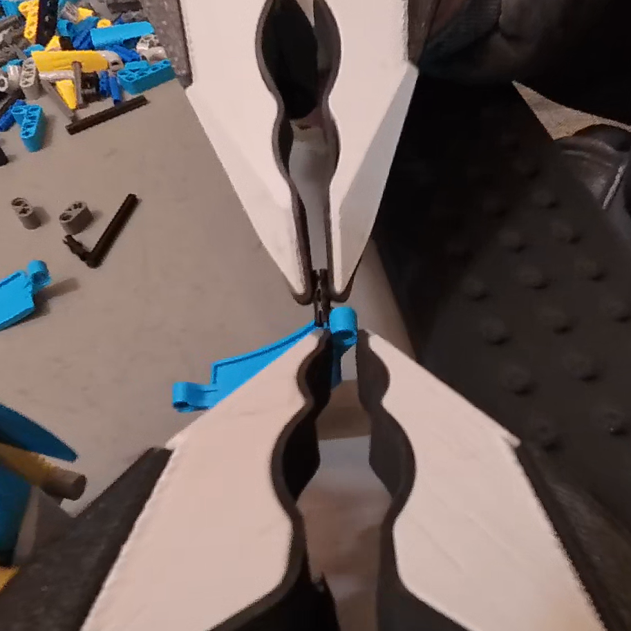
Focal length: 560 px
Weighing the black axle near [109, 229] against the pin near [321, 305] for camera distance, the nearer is the pin.
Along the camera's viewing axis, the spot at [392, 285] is 232 millimeters out.
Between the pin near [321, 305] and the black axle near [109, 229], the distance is 151 millimeters.
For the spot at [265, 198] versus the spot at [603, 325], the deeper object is the spot at [603, 325].
